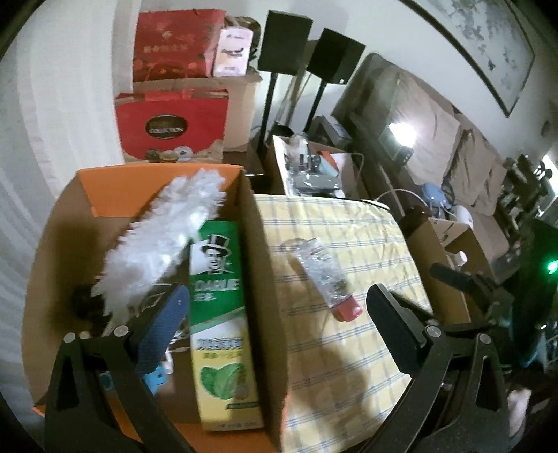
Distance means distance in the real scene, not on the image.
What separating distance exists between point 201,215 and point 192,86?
452 millimetres

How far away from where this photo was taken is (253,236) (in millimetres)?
228

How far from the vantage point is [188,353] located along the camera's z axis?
0.638ft

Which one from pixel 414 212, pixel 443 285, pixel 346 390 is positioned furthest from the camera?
pixel 414 212

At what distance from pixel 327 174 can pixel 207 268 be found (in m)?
0.587

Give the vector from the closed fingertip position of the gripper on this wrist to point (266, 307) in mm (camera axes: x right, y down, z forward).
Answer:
(-9, 42, 58)

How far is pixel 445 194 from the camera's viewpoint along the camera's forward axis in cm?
102.9

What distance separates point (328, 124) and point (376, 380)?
1.024 meters

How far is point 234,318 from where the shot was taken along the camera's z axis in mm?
193

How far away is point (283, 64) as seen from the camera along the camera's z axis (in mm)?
563

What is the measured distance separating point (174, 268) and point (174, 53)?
1.727 feet

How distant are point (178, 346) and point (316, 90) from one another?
3.607 ft

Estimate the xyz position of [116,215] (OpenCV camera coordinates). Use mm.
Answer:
(-245, -15, 261)

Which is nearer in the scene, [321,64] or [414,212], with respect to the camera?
[414,212]

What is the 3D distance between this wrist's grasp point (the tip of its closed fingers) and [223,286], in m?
0.101

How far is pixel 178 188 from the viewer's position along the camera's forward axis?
21.8 cm

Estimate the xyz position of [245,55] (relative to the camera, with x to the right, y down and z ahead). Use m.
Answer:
(-0.092, -0.495, 0.483)

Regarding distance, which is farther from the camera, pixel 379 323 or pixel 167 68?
pixel 167 68

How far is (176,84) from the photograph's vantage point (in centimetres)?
44.1

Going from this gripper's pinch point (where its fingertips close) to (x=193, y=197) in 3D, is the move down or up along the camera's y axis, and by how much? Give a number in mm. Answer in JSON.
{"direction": "up", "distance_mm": 63}

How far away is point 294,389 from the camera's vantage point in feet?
0.648

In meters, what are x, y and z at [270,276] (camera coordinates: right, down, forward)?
(-0.006, 0.045, 0.186)

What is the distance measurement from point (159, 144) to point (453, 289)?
766mm

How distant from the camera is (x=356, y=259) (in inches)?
13.23

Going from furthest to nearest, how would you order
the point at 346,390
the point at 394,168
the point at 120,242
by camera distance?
the point at 394,168 → the point at 346,390 → the point at 120,242

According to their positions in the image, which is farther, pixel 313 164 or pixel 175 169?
pixel 313 164

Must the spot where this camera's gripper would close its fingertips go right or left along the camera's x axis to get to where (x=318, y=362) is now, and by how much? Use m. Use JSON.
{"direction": "right", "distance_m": 0.051}
